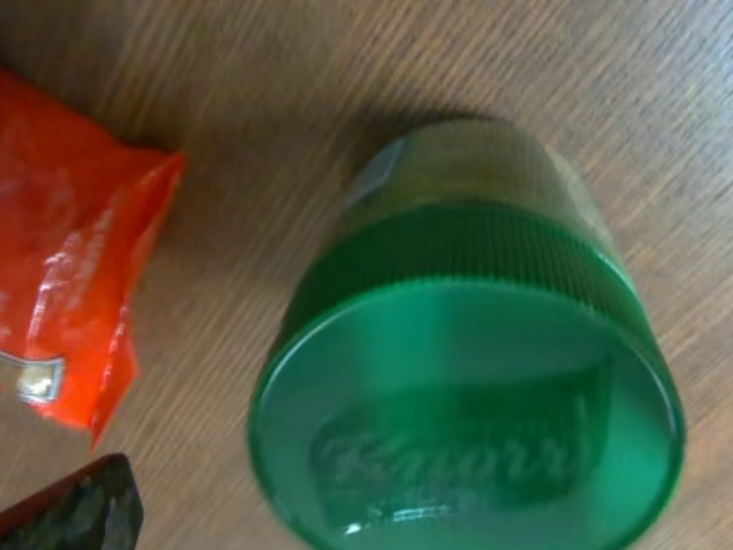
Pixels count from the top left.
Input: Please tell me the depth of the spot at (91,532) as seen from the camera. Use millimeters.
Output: 88 mm
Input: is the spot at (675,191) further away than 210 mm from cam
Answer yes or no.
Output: no
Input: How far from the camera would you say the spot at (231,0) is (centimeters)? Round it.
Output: 14 cm
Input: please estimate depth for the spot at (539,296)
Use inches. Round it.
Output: 3 in
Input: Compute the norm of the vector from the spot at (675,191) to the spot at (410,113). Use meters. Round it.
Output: 0.07 m
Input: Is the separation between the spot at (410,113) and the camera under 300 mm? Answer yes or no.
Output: yes
